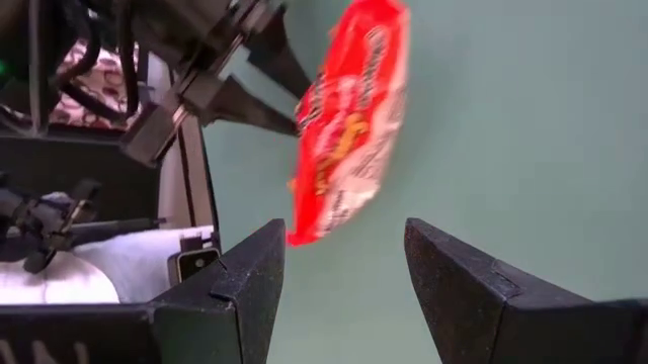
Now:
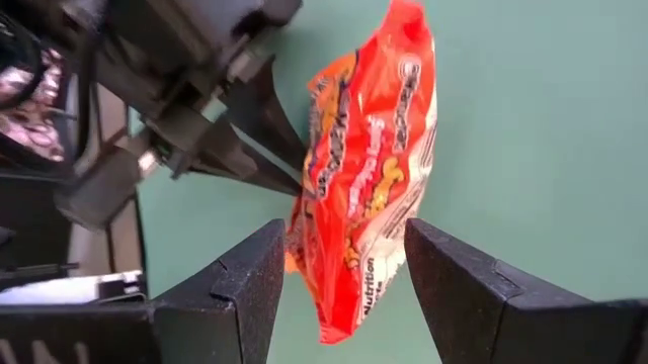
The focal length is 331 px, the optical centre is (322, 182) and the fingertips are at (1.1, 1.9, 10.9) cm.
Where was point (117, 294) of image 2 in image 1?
[196, 248]
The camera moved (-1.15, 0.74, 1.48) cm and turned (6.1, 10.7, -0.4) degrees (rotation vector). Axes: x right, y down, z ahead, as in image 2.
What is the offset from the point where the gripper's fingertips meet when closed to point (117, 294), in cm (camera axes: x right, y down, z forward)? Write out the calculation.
Same point in image 1: (196, 248)
Lens distortion: small
Without the rotation = (196, 248) rotated by (-6.1, -10.7, 0.4) degrees = (113, 293)
Parallax in x = 113 − 117 = -4 px, too small to triangulate
Depth by eye ≈ 27.9 cm
Right of the camera ≈ -17.4 cm
Down from the camera ≈ 9.6 cm
From the fingertips = (right, down, depth) − fingertips = (-17.4, 9.6, 27.9) − (1.1, 1.9, 10.9) = (-18.5, 7.7, 17.0) cm
Would the fingertips close on that exact spot? no
